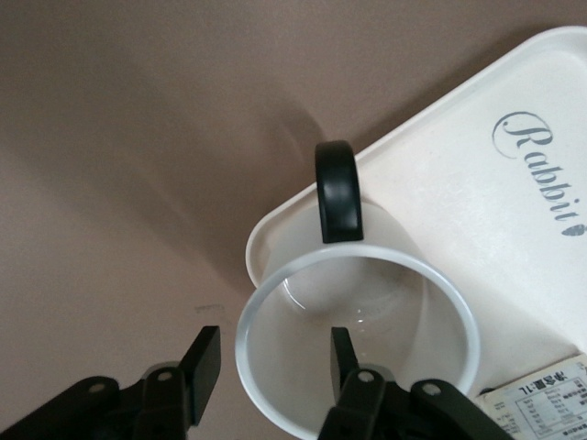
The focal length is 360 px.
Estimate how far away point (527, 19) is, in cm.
17.6
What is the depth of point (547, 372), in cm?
22.8
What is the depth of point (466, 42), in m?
0.181
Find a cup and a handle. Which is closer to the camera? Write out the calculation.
Cup: pixel (345, 266), depth ≈ 21.8 cm
Handle: pixel (337, 179), depth ≈ 12.5 cm
Compare the depths: 12.5 < 21.8
Closer: handle
